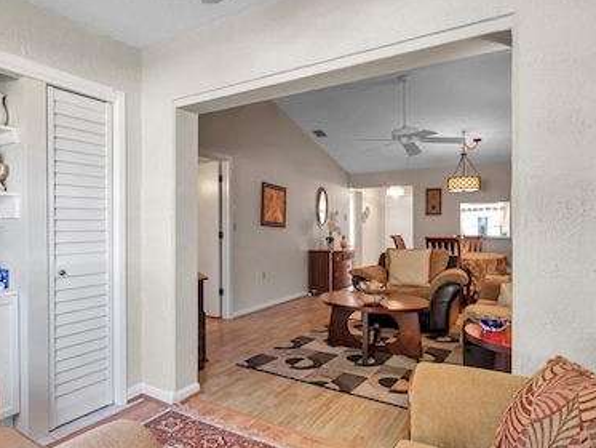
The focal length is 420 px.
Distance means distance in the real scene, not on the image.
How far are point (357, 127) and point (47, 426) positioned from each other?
5575 mm

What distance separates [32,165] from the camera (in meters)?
2.07

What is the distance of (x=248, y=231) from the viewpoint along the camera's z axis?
5.51 meters

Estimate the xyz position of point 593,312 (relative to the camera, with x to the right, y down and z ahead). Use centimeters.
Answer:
(103, 32, 171)

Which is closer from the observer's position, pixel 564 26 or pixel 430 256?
pixel 564 26

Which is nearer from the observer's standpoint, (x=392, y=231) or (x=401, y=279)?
(x=401, y=279)

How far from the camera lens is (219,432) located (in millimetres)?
2280

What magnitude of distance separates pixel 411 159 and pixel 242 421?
6253mm

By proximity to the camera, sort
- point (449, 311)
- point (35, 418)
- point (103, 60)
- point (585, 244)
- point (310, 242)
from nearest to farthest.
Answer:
1. point (585, 244)
2. point (35, 418)
3. point (103, 60)
4. point (449, 311)
5. point (310, 242)

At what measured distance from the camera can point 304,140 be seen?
6894 millimetres

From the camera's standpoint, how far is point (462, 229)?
7.93 meters

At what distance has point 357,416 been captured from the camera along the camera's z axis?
2634 mm

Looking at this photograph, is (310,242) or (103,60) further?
(310,242)

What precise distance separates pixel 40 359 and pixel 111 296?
1.83 ft

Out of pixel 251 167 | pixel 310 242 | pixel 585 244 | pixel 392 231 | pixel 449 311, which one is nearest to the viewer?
pixel 585 244

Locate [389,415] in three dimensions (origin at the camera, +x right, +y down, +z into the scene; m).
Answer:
(0.53, 1.17, 2.69)

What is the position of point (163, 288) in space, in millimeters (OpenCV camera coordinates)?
(-910, 434, 2673)

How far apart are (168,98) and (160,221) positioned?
0.82 meters

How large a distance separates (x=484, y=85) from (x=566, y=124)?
3.68 metres

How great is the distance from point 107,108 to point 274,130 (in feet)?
11.8

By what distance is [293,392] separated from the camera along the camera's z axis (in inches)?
116

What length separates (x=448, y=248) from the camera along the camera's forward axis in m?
6.91

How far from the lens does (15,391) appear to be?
2.02 m
